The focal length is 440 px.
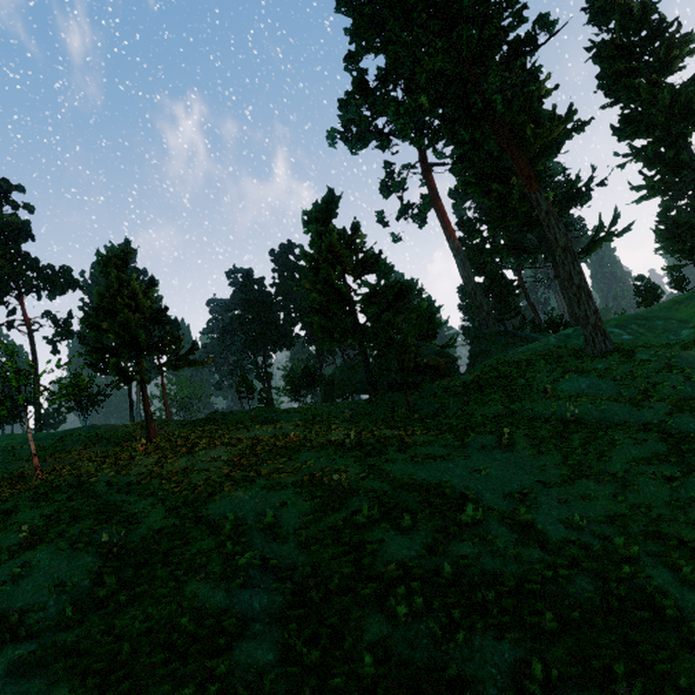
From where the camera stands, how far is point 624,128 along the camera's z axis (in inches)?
2149

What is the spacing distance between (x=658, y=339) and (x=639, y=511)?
24921 millimetres

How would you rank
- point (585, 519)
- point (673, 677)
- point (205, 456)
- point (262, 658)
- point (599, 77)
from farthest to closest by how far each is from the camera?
1. point (599, 77)
2. point (205, 456)
3. point (585, 519)
4. point (262, 658)
5. point (673, 677)

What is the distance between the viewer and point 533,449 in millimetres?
17928

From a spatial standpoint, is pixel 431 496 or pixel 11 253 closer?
pixel 431 496

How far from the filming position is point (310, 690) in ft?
23.5

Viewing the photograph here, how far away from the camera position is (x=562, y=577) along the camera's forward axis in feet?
30.4

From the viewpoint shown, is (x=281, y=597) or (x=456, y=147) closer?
(x=281, y=597)

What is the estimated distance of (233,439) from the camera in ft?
69.8

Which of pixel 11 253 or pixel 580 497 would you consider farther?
pixel 11 253

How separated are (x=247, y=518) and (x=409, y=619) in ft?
20.8

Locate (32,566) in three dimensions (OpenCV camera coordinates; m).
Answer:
(-8.27, 5.75, 10.71)

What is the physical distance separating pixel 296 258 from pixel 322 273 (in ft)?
128

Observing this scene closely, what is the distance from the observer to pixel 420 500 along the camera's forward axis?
13.0m

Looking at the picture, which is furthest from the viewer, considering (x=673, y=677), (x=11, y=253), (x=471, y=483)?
(x=11, y=253)

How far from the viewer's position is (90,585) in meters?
10.4

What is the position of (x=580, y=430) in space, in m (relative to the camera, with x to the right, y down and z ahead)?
(9.33, 3.40, 18.49)

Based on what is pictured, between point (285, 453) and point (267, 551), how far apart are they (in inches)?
258

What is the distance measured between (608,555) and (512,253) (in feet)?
174

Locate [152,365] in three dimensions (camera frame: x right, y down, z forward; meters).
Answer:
(-34.29, 3.26, 74.39)

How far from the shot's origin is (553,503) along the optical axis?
14220mm

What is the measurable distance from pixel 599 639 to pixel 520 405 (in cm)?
1575

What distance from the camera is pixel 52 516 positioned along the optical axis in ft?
44.3
